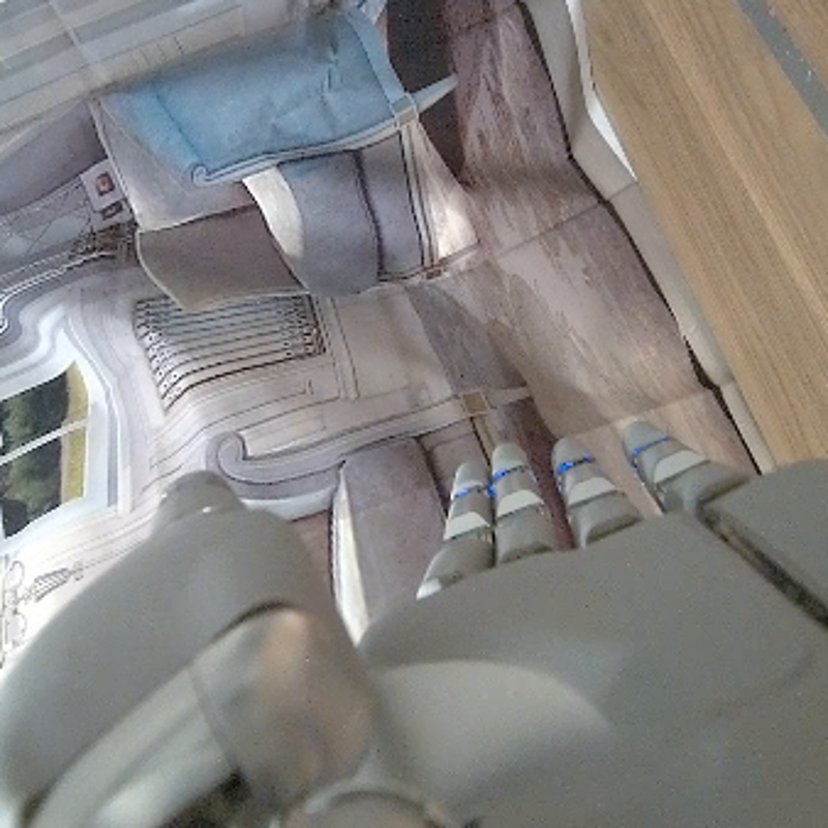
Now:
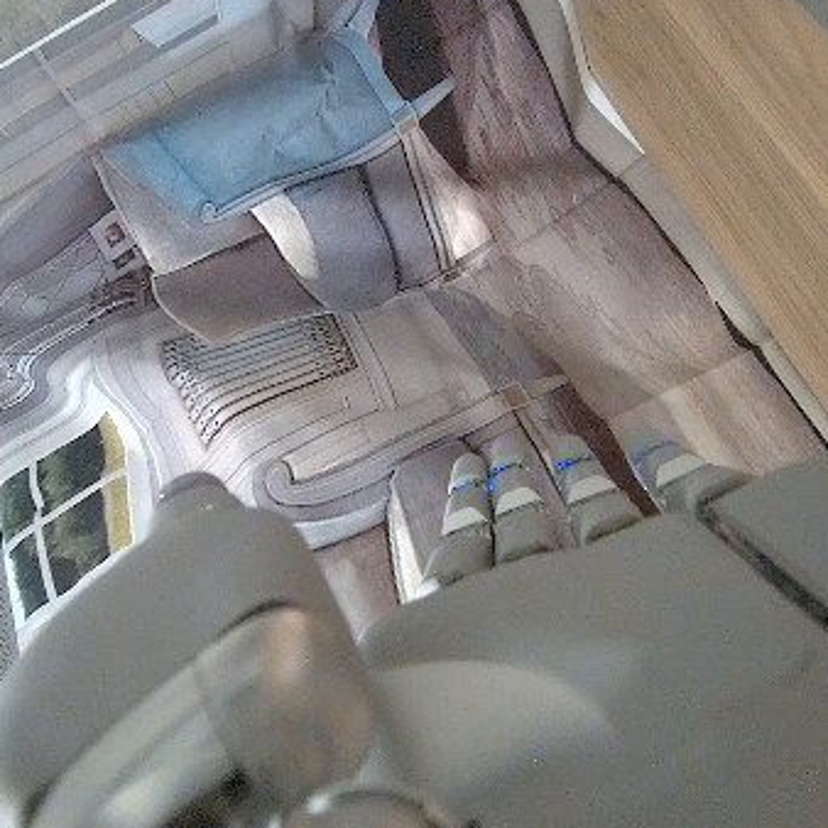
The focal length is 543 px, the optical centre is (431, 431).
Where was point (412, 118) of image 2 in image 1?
[412, 111]
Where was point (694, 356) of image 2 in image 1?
[655, 388]
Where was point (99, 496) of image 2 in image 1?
[57, 444]
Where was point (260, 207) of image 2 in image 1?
[252, 177]
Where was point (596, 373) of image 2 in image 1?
[558, 391]
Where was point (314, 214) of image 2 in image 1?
[305, 193]
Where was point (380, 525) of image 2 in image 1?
[325, 512]
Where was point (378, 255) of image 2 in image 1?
[364, 243]
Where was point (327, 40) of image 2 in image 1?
[338, 19]
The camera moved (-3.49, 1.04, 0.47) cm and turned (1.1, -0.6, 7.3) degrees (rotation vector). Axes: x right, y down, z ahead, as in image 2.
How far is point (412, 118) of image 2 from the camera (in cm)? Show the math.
Same point in image 1: (412, 111)
Lens distortion: small, but non-square pixels can throw off triangulation
Estimated depth ≈ 62.8 cm
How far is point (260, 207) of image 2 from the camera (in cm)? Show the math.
Same point in image 1: (252, 177)
Lens distortion: small, but non-square pixels can throw off triangulation
Estimated depth ≈ 66.3 cm
